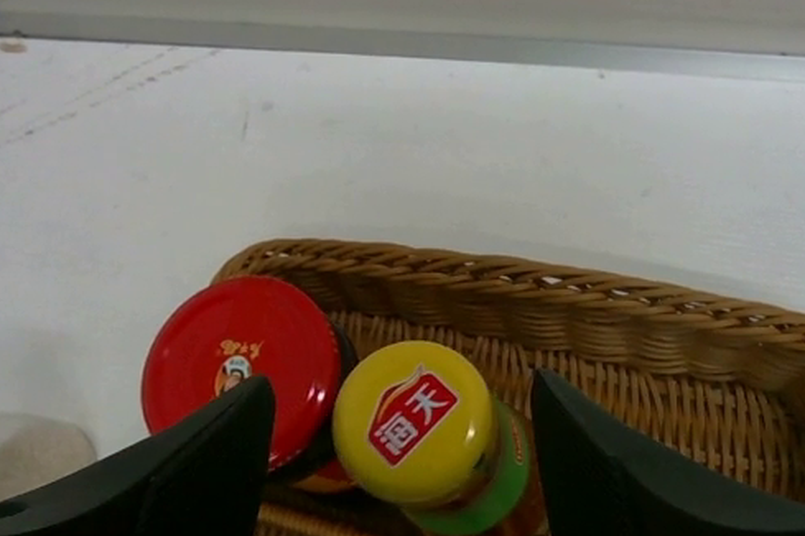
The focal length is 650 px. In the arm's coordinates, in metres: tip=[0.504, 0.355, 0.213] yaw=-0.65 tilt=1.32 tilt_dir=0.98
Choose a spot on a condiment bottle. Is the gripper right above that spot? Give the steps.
Condiment bottle: at (428, 441)
Where the gripper would land: (401, 387)
Error right in the image ~ 0.010 m
Error up in the image ~ -0.018 m
Image right, in the arm's axes = (cos(yaw), sin(yaw)) = (cos(-0.65), sin(-0.65)) = (0.796, -0.605)
Image up, in the arm's axes = (-sin(yaw), cos(yaw)) = (0.605, 0.796)
Move = error right * image right + error up * image up = 0.010 * (0.796, -0.605) + (-0.018) * (0.605, 0.796) = (-0.003, -0.020) m
New position = tip + move = (0.504, 0.355) + (-0.003, -0.020) = (0.501, 0.335) m
Distance to move = sqrt((-0.003)**2 + (-0.020)**2) = 0.02022 m
Lined up (within 0.02 m)? 0.02022 >= 0.02, so no
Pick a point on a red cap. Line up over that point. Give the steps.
Red cap: at (246, 326)
Where the gripper would land: (401, 387)
Error right in the image ~ -0.061 m
Error up in the image ~ 0.035 m
Image right, in the arm's axes = (cos(yaw), sin(yaw)) = (cos(-0.65), sin(-0.65)) = (0.796, -0.605)
Image up, in the arm's axes = (-sin(yaw), cos(yaw)) = (0.605, 0.796)
Move = error right * image right + error up * image up = -0.061 * (0.796, -0.605) + 0.035 * (0.605, 0.796) = (-0.027, 0.065) m
New position = tip + move = (0.504, 0.355) + (-0.027, 0.065) = (0.477, 0.420) m
Distance to move = sqrt((-0.027)**2 + 0.065**2) = 0.070 m
Lined up before the move (within 0.02 m)? 0.070 >= 0.02, so no
